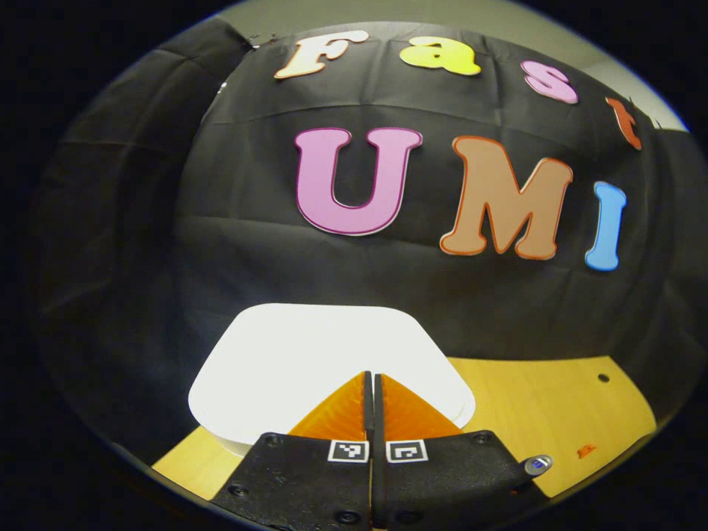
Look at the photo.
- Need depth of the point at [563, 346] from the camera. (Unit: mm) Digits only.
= 458
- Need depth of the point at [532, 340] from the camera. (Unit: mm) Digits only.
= 494
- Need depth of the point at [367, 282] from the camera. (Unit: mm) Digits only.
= 564
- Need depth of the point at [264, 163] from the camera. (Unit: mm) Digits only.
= 544
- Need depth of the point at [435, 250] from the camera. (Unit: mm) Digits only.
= 497
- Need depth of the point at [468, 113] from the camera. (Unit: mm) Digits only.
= 390
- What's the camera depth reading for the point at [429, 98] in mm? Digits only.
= 403
